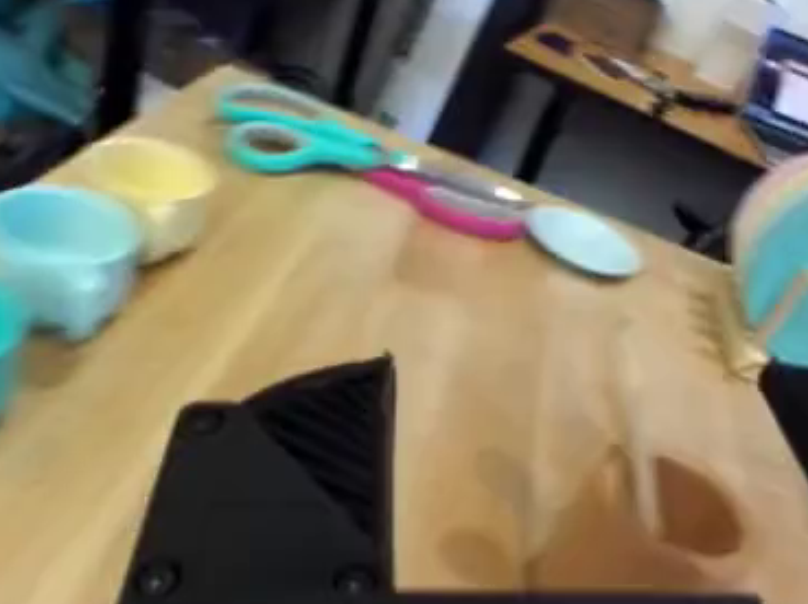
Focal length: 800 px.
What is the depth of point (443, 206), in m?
0.498
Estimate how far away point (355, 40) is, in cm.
222.9
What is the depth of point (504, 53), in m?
1.661
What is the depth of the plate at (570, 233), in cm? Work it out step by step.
Physical size ≈ 8.2 cm
Edges: (528, 214), (640, 270)
Size in pixels = √((640 − 528)² + (270 − 214)²) = 125 px
Depth = focal length × physical size / size in pixels = 800 × 8.2 / 125 = 52.5 cm
